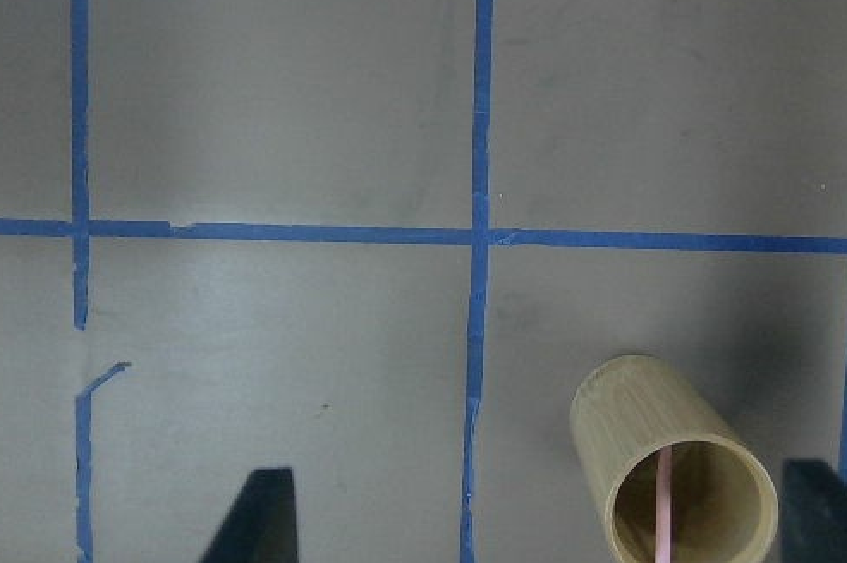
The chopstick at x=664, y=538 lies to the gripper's right.
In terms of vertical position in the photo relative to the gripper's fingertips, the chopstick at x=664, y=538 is further down.
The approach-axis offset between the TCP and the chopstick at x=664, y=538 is 22.3 centimeters.
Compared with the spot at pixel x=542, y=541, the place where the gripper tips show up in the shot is higher.
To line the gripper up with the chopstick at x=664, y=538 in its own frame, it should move 8.2 centimeters right and 13.9 centimeters down.
